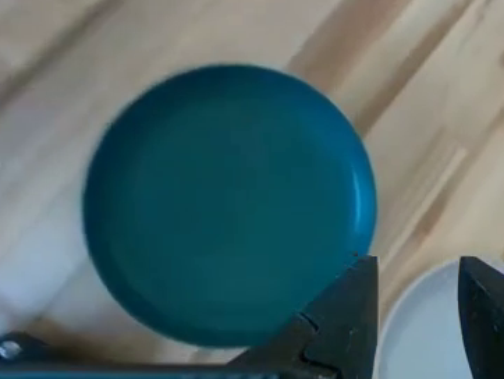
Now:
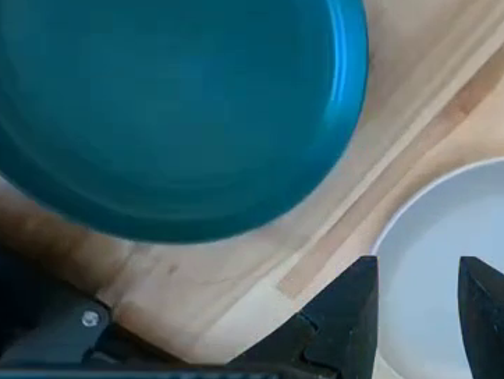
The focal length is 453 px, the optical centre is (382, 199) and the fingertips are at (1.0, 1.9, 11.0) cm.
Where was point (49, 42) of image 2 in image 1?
[164, 209]
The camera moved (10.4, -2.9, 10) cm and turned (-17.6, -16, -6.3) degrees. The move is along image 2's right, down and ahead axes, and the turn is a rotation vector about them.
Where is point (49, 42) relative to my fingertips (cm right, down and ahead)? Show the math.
Same point in image 1: (164, 209)
Lens distortion: small
With the camera's turn undone = (164, 209) rotated by (17.6, 16, 6.3) degrees = (307, 54)
Shift in x = 307 - 49 = 258 px
Pixels from centre = 307 - 382 = -75 px
Depth = (focal length * move right - pixels from centre * move ahead) / shift = (453 * 10.4 - (-75) * 10) / 258 = (4711.2 - (-750)) / 258 = 5461.2 / 258 = 21.2 cm
Right of the camera ~ -15.8 cm
Down from the camera ~ -7.4 cm
Offset = (right, down, depth) - fingertips = (-15.8, -7.4, 21.2) - (1.0, 1.9, 11.0) = (-16.8, -9.3, 10.2) cm
Would the fingertips close on that exact spot? no
